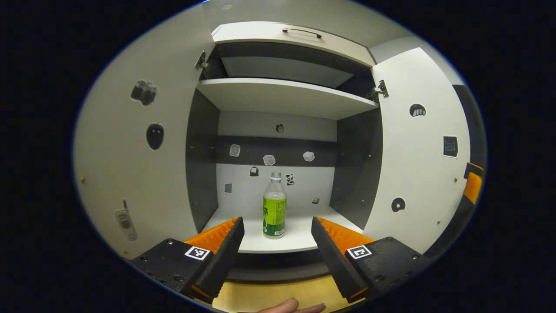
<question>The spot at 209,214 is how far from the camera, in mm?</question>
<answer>389 mm</answer>
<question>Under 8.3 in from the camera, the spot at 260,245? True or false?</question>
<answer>false</answer>
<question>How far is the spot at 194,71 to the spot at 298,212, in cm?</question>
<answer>59.8 cm</answer>
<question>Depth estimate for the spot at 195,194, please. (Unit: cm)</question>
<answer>30.0 cm</answer>
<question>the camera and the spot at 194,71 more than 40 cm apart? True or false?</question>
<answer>false</answer>
